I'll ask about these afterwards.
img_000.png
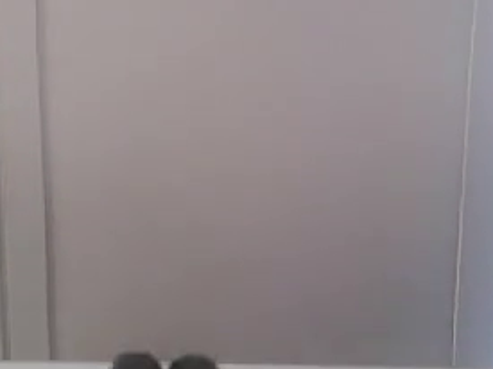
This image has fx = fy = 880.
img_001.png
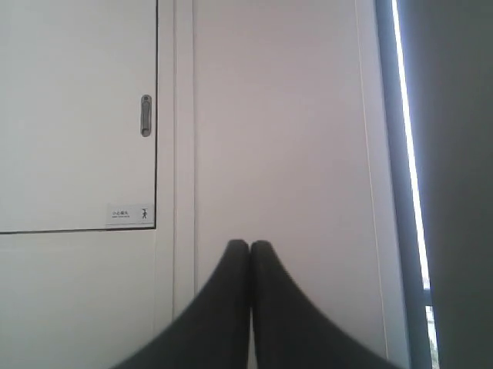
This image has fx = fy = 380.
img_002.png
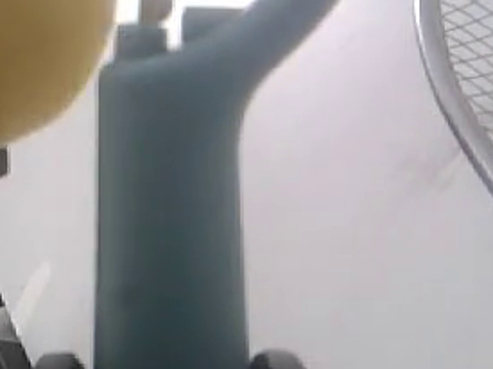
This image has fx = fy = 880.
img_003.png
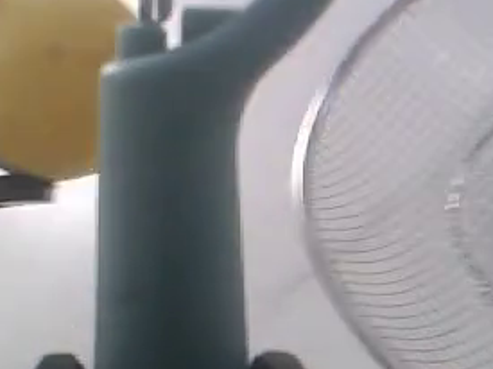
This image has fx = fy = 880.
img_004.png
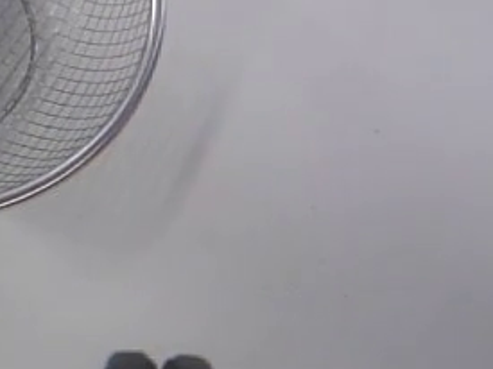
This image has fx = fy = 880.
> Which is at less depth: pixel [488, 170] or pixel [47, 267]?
pixel [47, 267]
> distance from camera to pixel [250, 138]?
about 16.8 inches
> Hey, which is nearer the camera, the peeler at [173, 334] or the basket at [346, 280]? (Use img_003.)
the peeler
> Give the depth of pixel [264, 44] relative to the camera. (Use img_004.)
about 17.4 inches
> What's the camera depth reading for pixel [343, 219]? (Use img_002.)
about 13.7 inches
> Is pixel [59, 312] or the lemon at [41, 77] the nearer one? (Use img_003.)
the lemon at [41, 77]
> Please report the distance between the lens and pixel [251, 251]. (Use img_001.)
about 4.4 inches
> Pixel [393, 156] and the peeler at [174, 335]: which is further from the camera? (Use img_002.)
pixel [393, 156]
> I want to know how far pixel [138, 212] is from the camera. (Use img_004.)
about 15.7 inches
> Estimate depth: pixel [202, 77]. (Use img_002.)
about 4.2 inches
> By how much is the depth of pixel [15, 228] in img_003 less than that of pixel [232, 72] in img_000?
17.3 inches
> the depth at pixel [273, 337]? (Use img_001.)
about 2.7 inches
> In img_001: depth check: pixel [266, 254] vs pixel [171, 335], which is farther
pixel [266, 254]
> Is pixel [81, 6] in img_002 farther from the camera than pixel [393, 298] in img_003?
nope
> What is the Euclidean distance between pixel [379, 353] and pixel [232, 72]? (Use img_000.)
about 15.4 inches
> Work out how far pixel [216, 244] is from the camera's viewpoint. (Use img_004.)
about 15.9 inches
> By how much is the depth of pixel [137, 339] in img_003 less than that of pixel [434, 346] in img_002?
7.8 inches
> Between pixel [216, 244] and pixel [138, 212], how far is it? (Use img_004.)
about 1.5 inches
